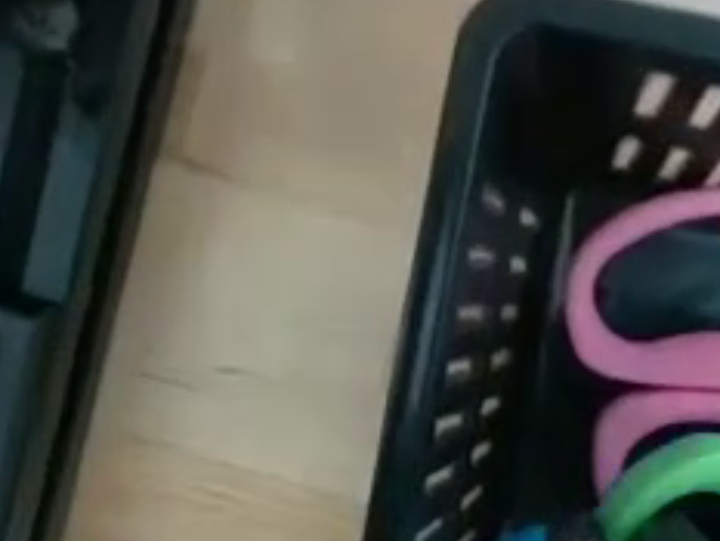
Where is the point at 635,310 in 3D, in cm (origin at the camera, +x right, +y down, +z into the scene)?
(4.1, 0.6, 14.7)

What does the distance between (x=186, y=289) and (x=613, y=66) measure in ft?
0.274

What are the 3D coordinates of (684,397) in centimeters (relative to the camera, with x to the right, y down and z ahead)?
(4.4, 1.7, 13.1)

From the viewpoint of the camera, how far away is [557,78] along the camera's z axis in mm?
114

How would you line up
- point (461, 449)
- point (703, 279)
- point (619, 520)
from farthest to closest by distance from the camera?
point (703, 279), point (461, 449), point (619, 520)

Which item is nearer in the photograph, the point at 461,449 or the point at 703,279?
the point at 461,449

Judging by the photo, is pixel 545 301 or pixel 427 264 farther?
pixel 545 301

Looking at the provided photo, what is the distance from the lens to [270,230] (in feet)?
0.535

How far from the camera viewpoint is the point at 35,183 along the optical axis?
14.9 cm

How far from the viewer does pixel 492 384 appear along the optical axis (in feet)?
0.441

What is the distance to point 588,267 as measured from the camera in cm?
13.5

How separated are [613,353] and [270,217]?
0.196ft

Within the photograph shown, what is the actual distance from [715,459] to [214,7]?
0.349ft

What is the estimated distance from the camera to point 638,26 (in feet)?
0.329

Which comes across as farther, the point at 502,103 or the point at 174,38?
the point at 174,38

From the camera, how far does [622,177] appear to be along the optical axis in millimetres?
143

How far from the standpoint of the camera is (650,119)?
0.120 meters

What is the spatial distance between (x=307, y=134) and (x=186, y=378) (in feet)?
0.143

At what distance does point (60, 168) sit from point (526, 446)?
0.079 metres

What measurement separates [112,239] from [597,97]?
0.256 ft

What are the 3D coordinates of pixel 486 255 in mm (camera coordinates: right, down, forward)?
(15, -2, 118)

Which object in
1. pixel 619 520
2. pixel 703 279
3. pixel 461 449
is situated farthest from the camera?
pixel 703 279

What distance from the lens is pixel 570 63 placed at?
109 mm
